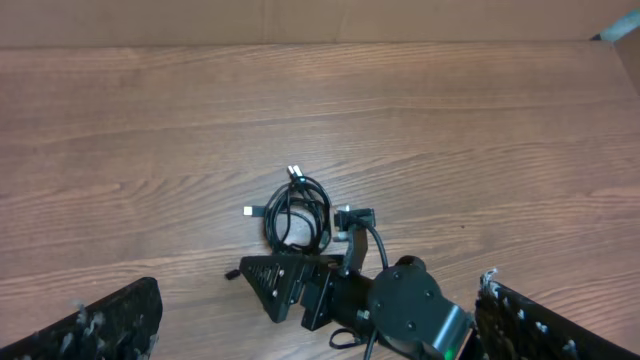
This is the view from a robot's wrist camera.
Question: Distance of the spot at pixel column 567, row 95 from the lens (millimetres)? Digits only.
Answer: 742

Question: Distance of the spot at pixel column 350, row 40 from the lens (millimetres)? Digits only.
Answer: 666

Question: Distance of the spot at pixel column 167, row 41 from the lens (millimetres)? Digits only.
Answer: 587

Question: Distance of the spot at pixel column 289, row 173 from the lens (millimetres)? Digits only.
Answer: 563

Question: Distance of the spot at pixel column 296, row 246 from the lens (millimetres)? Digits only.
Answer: 528

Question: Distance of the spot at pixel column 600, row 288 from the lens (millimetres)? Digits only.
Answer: 608

